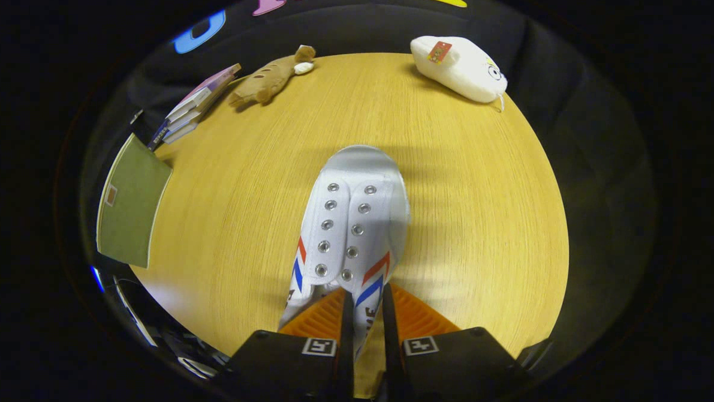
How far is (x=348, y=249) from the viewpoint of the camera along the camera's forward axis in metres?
0.135

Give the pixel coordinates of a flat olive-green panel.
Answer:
[128, 204]

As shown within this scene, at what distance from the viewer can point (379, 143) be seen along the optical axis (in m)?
0.231

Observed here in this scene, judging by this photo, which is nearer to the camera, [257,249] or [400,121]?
[257,249]

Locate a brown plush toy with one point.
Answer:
[270,79]

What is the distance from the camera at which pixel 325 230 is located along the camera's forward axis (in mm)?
142

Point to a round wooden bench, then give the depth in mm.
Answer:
(473, 226), 174 mm

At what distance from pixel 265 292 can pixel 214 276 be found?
88mm

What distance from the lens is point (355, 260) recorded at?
130 mm

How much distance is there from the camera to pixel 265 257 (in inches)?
7.51

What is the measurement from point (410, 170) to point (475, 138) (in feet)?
0.377

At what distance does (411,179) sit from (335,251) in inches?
4.87

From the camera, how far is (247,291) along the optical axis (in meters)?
0.176

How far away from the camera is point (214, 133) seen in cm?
31.8

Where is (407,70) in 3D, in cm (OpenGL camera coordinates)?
(10.4, 33.3, -33.2)

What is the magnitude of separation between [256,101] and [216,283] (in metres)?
0.407

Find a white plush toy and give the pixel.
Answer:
(461, 67)

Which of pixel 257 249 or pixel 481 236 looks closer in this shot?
pixel 481 236

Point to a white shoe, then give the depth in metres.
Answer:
(351, 226), 0.142 metres

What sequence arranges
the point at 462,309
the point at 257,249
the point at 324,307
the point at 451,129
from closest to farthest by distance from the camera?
the point at 324,307, the point at 462,309, the point at 257,249, the point at 451,129

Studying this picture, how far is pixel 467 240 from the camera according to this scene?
0.169m

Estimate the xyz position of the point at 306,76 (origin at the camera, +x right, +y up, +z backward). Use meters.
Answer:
(-0.127, 0.344, -0.372)
